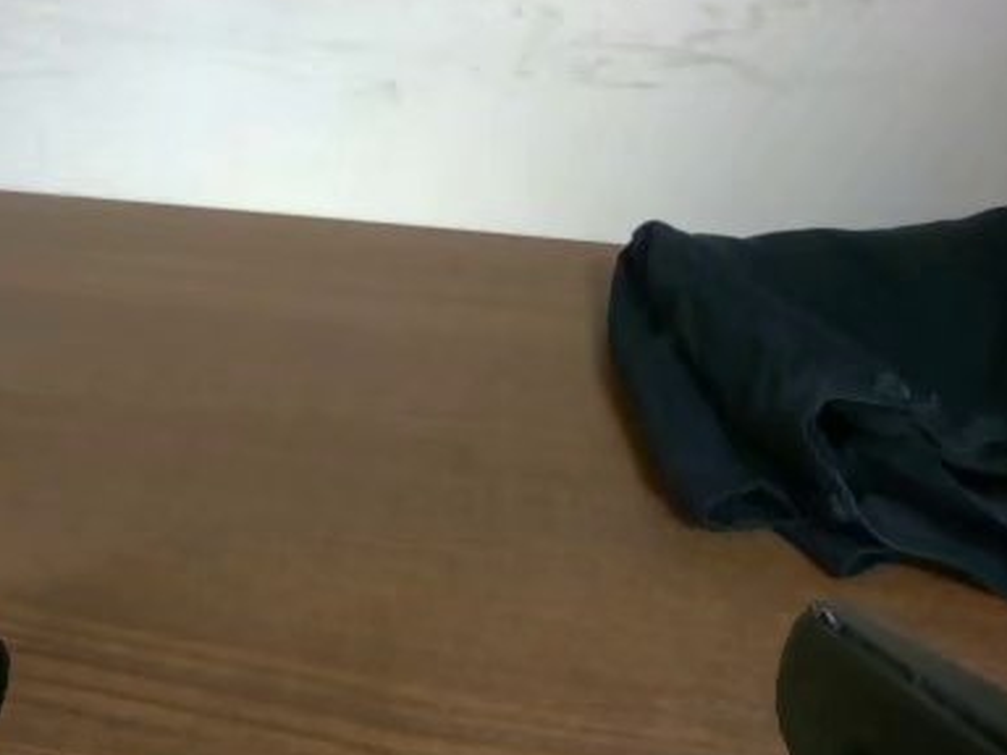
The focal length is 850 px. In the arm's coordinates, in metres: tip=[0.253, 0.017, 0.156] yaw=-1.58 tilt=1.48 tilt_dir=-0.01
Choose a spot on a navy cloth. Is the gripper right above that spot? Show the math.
Navy cloth: at (906, 402)
Going straight down, the gripper lands: below the image
Gap right in the image ≈ 0.218 m
Gap up in the image ≈ 0.230 m
Image right, in the arm's axes = (cos(yaw), sin(yaw)) = (cos(-1.58), sin(-1.58)) = (-0.009, -1.000)
Image up, in the arm's axes = (-sin(yaw), cos(yaw)) = (1.000, -0.009)
Move = gap right × image right + gap up × image up = 0.218 × (-0.009, -1.000) + 0.230 × (1.000, -0.009) = (0.228, -0.220) m
New position = tip + move = (0.253, 0.017) + (0.228, -0.220) = (0.481, -0.203) m
Length of the move = √(0.228² + (-0.220)²) = 0.317 m
Lined up (within 0.02 m)? 0.317 ≥ 0.02, so no
